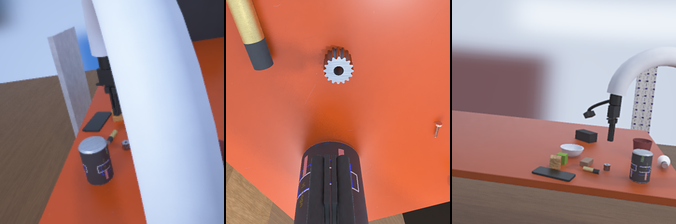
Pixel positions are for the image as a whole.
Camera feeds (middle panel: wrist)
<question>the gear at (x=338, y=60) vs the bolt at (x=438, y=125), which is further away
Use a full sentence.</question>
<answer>Between the gear at (x=338, y=60) and the bolt at (x=438, y=125), the greater distance from the camera belongs to the bolt.</answer>
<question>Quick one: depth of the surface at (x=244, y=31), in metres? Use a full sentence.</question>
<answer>The depth of the surface at (x=244, y=31) is 0.178 metres.</answer>
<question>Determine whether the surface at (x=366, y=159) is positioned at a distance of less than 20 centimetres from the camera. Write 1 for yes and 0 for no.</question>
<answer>0</answer>
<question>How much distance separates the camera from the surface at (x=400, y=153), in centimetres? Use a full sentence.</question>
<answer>Looking through the camera, the surface at (x=400, y=153) is about 29.4 centimetres away.</answer>
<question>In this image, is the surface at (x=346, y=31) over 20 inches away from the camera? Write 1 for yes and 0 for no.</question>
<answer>0</answer>
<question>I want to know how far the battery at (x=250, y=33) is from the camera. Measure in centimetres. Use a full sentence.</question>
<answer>Measured from the camera, the battery at (x=250, y=33) is 17.9 centimetres away.</answer>
